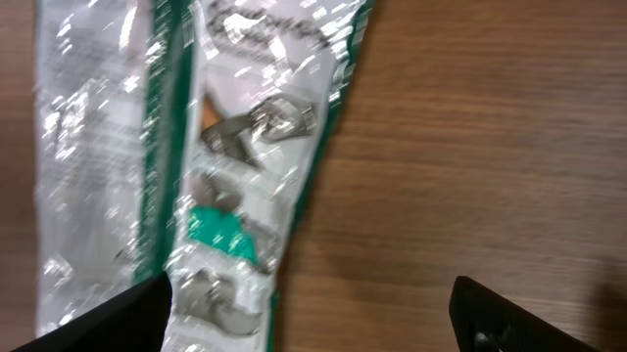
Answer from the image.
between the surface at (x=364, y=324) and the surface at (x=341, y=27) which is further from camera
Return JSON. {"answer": "surface at (x=364, y=324)"}
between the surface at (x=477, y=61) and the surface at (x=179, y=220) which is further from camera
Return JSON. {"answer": "surface at (x=179, y=220)"}
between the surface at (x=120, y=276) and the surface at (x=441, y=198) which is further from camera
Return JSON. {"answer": "surface at (x=120, y=276)"}
